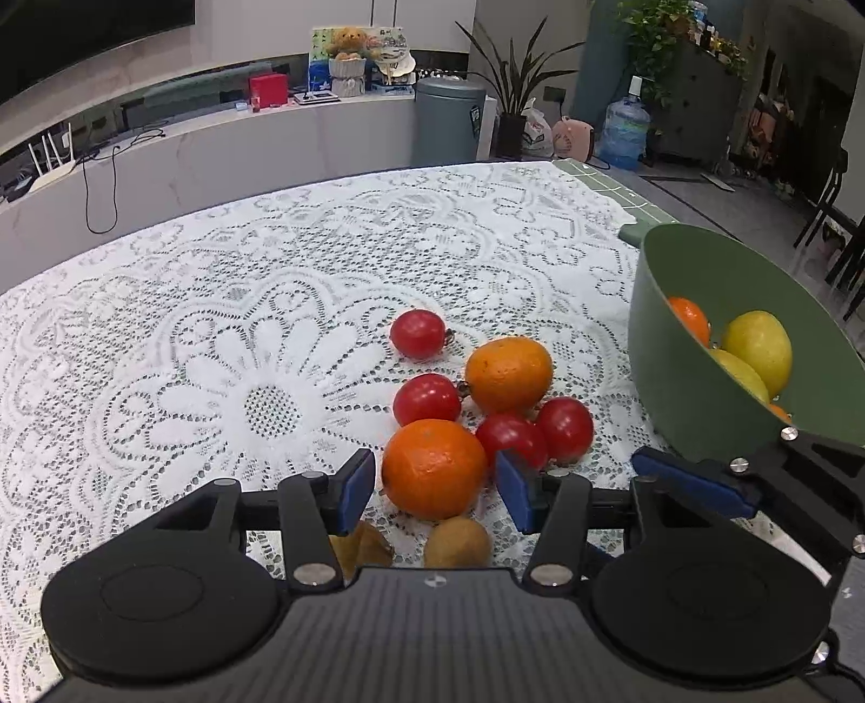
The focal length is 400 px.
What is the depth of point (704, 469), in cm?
12.8
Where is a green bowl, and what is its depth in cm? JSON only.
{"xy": [695, 404], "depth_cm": 16.0}
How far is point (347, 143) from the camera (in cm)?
132.7
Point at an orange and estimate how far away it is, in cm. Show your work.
Position in the image: (433, 462)
Endpoints: (387, 445), (479, 491)
Size in pixels = √((479 - 387)² + (491 - 445)²) = 103 px
Actual size ≈ 4.2 cm
Distance from the camera = focal length · actual size / size in pixels = 400 · 4.2 / 103 = 16.3 cm
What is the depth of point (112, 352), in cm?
21.6
